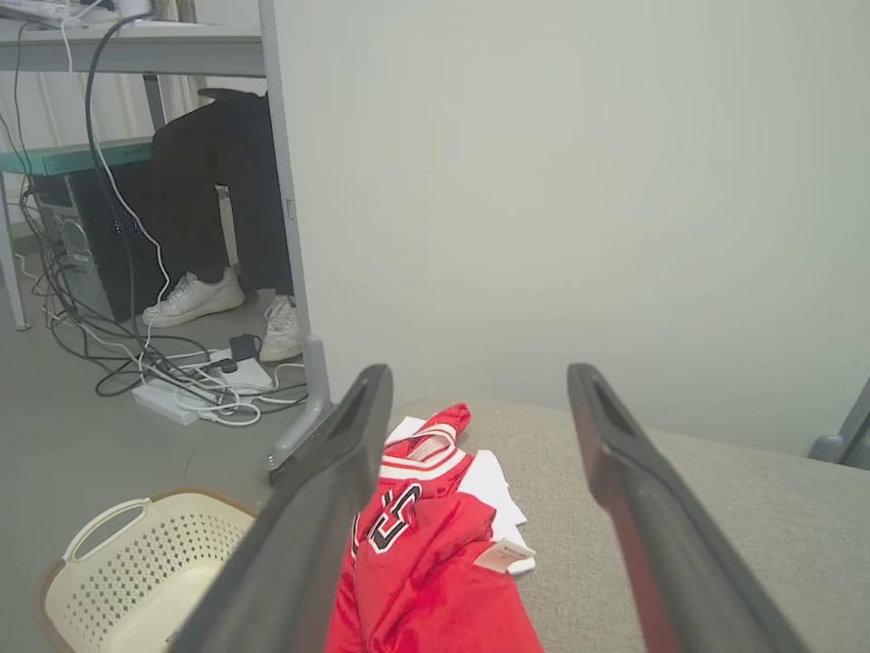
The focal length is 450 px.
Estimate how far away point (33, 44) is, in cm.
81.7
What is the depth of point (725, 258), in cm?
64.3
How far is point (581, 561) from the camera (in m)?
0.334
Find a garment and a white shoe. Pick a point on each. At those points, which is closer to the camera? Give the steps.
Garment: pixel (214, 148), depth ≈ 125.2 cm
White shoe: pixel (198, 297), depth ≈ 143.9 cm
Compare the depths: 125.2 < 143.9
Closer: garment
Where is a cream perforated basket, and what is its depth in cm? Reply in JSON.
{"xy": [120, 590], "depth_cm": 59.7}
